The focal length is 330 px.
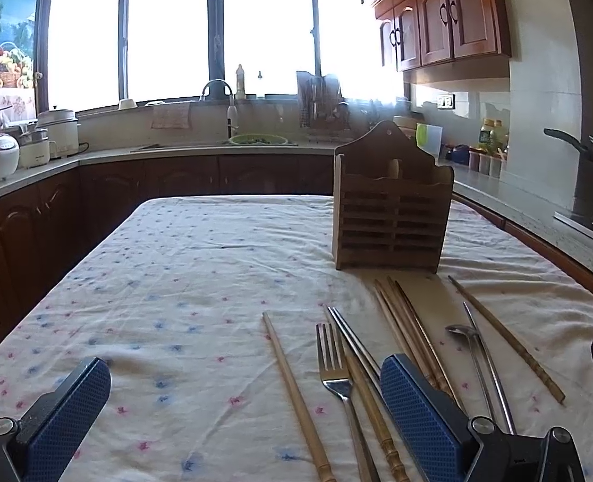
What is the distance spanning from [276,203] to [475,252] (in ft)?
1.306

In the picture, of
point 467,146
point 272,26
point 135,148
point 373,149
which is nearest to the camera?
point 373,149

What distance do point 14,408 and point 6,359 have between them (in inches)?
2.67

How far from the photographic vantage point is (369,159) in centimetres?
41.5

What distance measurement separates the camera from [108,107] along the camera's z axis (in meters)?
1.818

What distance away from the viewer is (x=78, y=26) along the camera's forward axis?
5.228 feet

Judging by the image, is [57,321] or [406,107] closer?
[57,321]

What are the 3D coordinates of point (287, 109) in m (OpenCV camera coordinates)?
(-0.035, -0.793, 1.870)

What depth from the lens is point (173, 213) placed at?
59.6 centimetres

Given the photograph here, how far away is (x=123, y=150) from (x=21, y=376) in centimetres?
171.0

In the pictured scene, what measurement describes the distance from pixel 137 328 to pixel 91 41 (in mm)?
2418

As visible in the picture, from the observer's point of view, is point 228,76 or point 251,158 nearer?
point 251,158

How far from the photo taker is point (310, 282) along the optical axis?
1.192ft

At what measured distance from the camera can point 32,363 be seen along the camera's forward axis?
18.9cm

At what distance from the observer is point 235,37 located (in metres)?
1.847

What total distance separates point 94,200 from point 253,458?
5.191 feet

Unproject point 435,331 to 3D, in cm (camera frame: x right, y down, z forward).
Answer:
(13.6, 8.3, 28.6)

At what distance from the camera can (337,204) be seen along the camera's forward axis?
396mm

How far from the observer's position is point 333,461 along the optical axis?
0.157 m

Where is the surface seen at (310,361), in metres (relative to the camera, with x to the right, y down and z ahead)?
(0.012, 0.092, 0.243)

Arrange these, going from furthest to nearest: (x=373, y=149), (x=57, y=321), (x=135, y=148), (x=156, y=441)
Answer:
(x=135, y=148) → (x=373, y=149) → (x=57, y=321) → (x=156, y=441)

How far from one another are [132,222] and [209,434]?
471 mm

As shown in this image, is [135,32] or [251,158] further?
[135,32]
